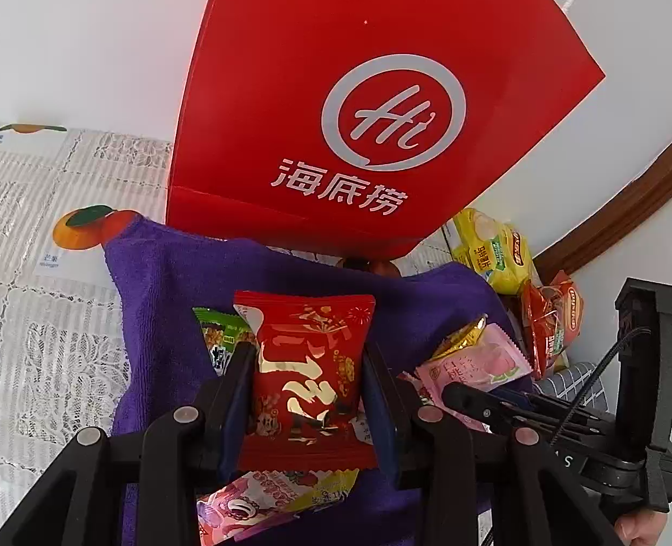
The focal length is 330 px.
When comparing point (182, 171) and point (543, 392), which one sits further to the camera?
point (543, 392)

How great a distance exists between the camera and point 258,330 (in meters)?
0.111

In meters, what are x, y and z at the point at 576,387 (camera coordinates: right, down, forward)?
(0.366, 0.171, 0.380)

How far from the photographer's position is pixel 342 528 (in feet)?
0.579

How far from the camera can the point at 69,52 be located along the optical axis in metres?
0.163

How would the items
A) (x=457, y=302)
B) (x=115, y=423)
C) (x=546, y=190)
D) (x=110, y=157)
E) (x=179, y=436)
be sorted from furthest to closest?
1. (x=546, y=190)
2. (x=457, y=302)
3. (x=110, y=157)
4. (x=115, y=423)
5. (x=179, y=436)

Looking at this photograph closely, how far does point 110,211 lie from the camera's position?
0.217 meters

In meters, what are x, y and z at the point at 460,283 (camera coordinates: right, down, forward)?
(0.131, 0.011, 0.330)

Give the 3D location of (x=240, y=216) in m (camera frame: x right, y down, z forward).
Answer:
(-0.069, -0.041, 0.232)

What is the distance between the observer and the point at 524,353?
1.283 feet

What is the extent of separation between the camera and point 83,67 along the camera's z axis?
0.182 meters

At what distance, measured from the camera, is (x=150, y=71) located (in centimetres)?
21.0

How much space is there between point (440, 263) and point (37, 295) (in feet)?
1.336

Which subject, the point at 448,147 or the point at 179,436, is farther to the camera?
the point at 448,147

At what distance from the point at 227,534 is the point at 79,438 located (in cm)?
11.0

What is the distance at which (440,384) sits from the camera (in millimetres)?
227

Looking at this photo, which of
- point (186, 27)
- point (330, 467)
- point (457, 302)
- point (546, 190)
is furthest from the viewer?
point (546, 190)

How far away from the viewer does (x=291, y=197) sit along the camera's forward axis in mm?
221

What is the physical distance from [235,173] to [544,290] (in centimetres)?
41.8

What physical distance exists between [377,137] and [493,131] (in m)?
0.078

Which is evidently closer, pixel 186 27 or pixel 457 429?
pixel 457 429

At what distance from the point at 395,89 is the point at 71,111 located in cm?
29.7
